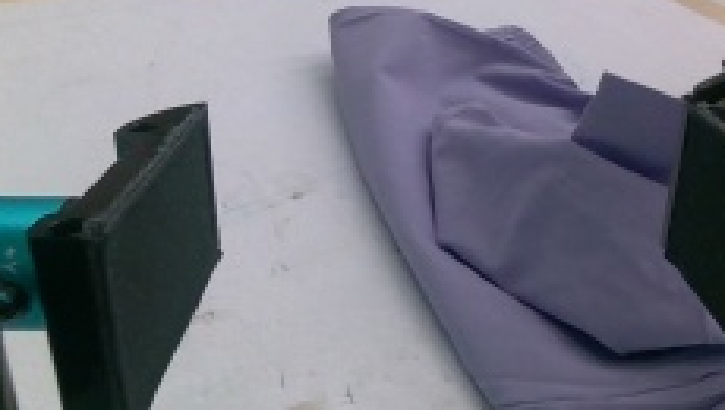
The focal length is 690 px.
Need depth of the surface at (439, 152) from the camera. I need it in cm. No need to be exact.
~28 centimetres
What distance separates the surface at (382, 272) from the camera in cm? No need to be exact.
~26 centimetres
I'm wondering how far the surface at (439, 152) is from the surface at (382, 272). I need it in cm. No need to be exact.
~6 centimetres
